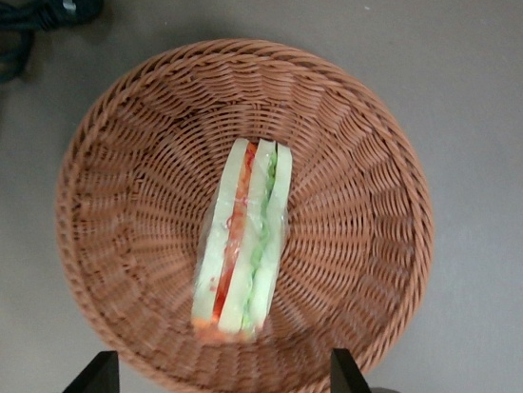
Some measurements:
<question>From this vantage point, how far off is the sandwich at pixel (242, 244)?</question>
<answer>26.5 centimeters</answer>
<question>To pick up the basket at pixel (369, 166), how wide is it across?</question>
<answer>28.6 centimeters</answer>
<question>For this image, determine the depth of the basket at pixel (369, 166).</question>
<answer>28.5 centimeters</answer>
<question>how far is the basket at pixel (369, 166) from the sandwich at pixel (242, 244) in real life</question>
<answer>11.4 centimeters</answer>
